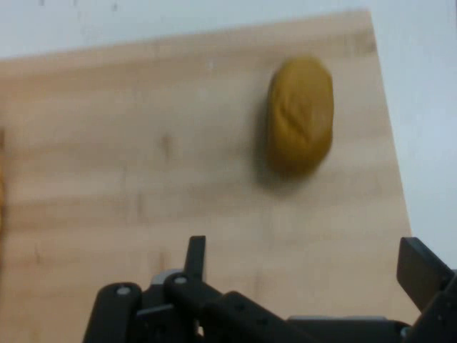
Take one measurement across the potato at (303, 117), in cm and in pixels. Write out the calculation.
Physical size ~ 5.1 cm
Edges: (265, 117), (333, 118)
Apparent size = sqrt((333 - 265)**2 + (118 - 117)**2) = 68 px
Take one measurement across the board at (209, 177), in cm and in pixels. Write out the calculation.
Physical size ~ 33.4 cm
Edges: (6, 189), (398, 166)
Apparent size = sqrt((398 - 6)**2 + (189 - 166)**2) = 393 px
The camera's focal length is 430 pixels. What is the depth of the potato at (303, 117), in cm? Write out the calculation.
Depth = focal length * physical size / apparent size = 430 * 5.1 / 68 = 32.2 cm
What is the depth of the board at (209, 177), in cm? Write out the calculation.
Depth = focal length * physical size / apparent size = 430 * 33.4 / 393 = 36.5 cm
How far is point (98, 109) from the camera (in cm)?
39.3
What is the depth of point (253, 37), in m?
0.393
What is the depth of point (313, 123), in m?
0.325
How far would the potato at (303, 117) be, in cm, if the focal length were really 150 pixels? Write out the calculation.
Depth = focal length * physical size / apparent size = 150 * 5.1 / 68 = 11.2 cm
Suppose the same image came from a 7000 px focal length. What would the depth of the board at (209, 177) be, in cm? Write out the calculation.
Depth = focal length * physical size / apparent size = 7000 * 33.4 / 393 = 594.9 cm
